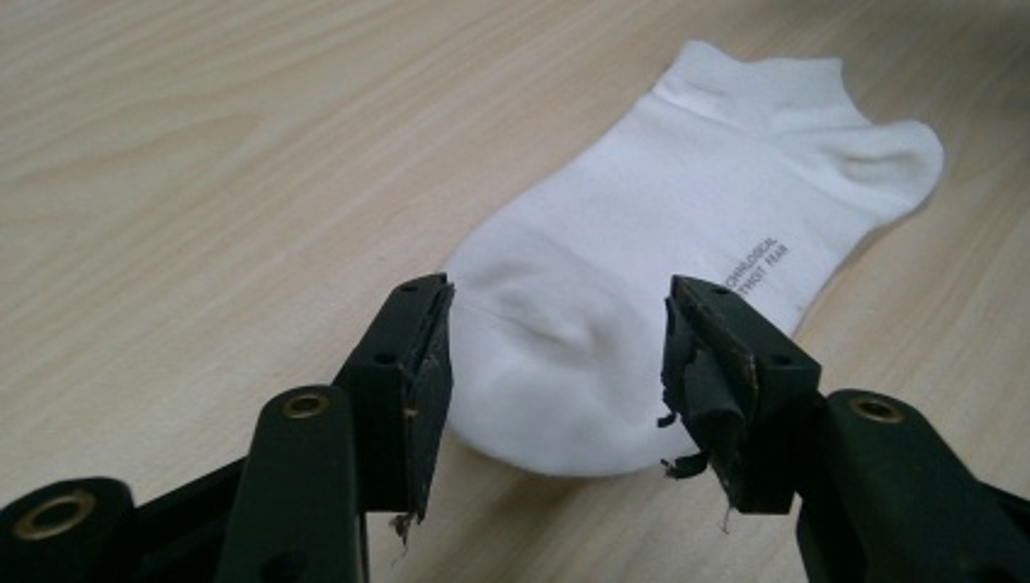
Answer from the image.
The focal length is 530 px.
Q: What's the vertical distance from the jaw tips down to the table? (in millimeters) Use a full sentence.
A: The tool tip's height over the table is 27mm.
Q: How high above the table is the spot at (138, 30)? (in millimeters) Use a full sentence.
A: The spot at (138, 30) is 0mm above the table.
